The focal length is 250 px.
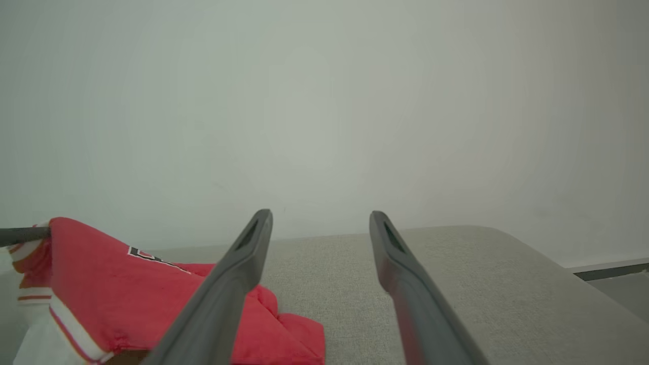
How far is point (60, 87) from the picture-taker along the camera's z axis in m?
0.57

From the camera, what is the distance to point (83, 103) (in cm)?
58.2

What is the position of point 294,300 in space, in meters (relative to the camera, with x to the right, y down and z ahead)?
(-0.034, 0.144, 0.303)

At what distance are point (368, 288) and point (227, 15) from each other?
0.61 m

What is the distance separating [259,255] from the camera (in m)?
0.09

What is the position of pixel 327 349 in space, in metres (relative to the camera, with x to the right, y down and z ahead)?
(0.005, 0.161, 0.238)

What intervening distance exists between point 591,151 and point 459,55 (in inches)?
17.70

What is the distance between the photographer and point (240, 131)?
0.60 m

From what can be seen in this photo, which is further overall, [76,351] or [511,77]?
[511,77]

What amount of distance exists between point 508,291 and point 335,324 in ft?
0.72

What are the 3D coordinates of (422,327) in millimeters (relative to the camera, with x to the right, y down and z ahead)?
(25, 37, 62)

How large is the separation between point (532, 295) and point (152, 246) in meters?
0.83

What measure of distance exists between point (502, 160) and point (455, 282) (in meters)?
0.46

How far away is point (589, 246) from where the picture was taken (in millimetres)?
707

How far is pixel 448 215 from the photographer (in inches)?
26.40

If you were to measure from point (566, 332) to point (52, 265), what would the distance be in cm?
50.3

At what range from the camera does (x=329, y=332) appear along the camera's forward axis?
25.6 centimetres

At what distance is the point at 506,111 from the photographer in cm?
59.2

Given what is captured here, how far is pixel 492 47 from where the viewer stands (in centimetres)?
55.2

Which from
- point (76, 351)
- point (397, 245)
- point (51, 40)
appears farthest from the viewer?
point (51, 40)

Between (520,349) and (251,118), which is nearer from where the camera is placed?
(520,349)

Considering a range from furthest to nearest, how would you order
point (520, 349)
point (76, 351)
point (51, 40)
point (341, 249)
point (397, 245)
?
point (51, 40), point (341, 249), point (520, 349), point (76, 351), point (397, 245)
